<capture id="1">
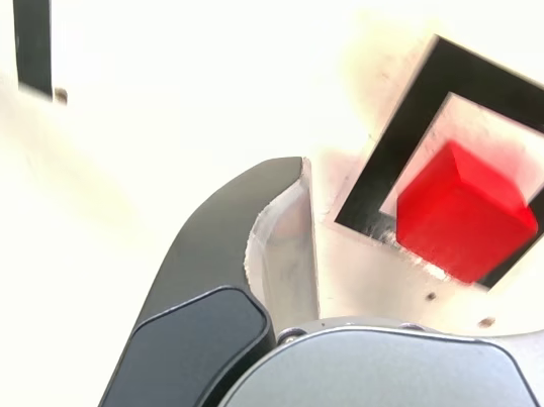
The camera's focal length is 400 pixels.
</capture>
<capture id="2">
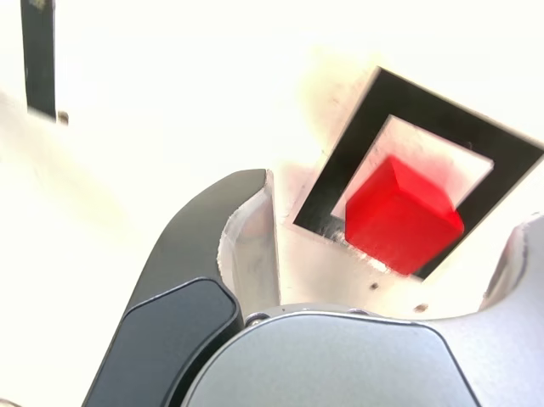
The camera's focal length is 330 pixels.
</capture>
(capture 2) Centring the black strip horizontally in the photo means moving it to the right.
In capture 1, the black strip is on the left.
